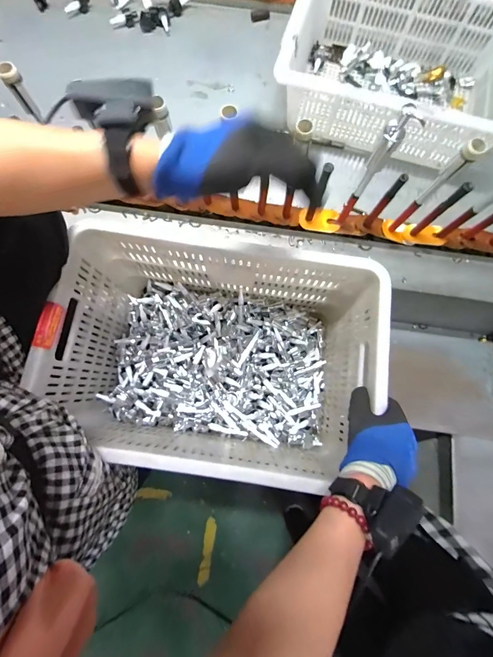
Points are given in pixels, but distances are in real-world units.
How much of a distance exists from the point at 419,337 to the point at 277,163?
69.8 centimetres

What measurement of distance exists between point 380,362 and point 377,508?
211 millimetres

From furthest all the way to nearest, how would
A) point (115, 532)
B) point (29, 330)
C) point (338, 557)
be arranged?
point (115, 532), point (29, 330), point (338, 557)

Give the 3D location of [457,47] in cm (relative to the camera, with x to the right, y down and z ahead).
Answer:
(52.1, -69.2, 68.8)

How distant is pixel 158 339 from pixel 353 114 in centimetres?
64.4

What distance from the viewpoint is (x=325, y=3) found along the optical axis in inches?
26.84

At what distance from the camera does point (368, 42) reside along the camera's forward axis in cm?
71.5

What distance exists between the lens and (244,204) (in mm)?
606

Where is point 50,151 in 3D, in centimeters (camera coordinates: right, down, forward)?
(-17.7, -16.0, 25.2)

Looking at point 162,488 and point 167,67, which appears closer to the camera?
point 167,67

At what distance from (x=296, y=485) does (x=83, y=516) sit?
0.891ft

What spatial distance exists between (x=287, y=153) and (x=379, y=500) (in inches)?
14.17

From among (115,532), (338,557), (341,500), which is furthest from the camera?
(115,532)

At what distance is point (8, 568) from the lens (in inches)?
7.31

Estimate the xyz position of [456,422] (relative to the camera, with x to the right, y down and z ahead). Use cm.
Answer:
(53.7, 24.0, 71.5)

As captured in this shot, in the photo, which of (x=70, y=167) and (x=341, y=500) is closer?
(x=70, y=167)

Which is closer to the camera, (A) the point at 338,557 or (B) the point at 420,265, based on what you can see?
(A) the point at 338,557

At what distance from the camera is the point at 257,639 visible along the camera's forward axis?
9.16 inches

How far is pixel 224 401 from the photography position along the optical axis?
614 millimetres

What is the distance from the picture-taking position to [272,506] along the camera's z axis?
51.84 inches

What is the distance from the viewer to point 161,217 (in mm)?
607

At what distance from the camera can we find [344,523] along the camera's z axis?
0.986ft

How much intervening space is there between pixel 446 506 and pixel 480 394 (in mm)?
313
